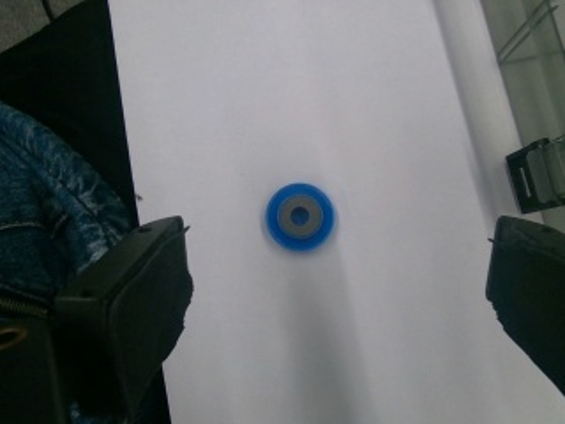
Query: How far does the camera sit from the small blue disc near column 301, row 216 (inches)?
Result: 7 inches.
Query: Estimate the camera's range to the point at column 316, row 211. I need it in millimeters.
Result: 163 millimeters.
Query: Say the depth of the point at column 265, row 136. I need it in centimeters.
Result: 18 centimeters.
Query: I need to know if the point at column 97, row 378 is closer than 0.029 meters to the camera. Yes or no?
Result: No.
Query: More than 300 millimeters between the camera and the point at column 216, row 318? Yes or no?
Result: No.
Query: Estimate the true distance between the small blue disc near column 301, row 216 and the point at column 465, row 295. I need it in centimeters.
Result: 8 centimeters.
